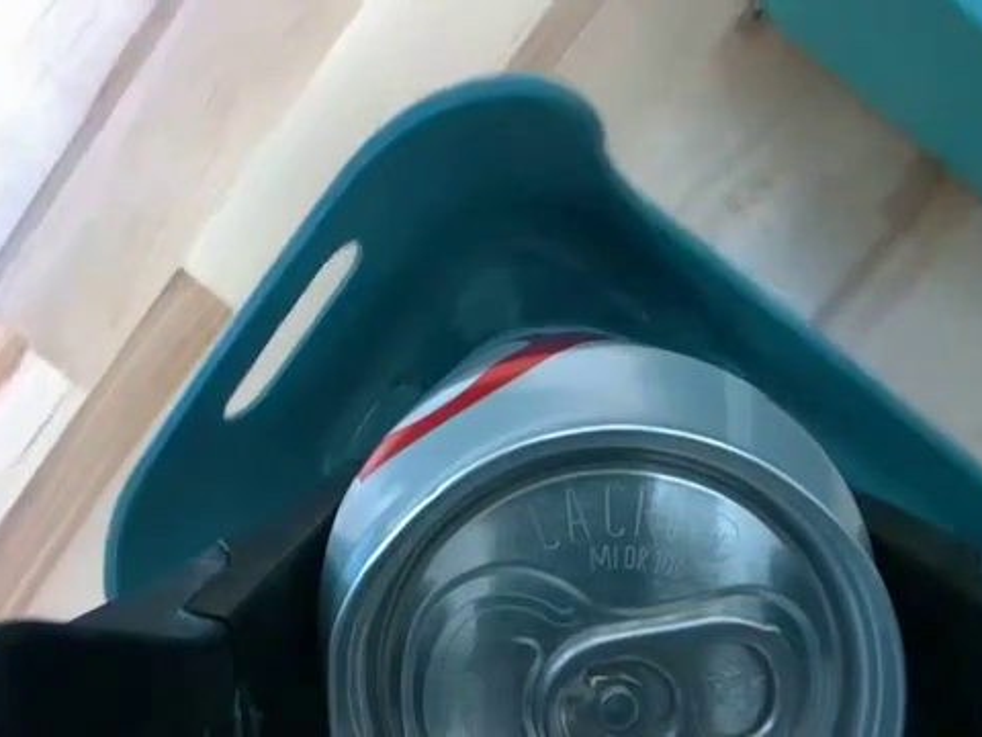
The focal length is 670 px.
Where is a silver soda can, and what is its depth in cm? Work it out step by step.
Location: (600, 580)
Edge pixels: (332, 533), (864, 533)
Span in the image = 864 - 332 = 532 px
Physical span ≈ 5.8 cm
Distance from the camera = focal length * physical span / span in the image = 670 * 5.8 / 532 = 7.3 cm
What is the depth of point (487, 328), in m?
0.192
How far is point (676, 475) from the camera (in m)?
0.068
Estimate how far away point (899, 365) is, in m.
0.194
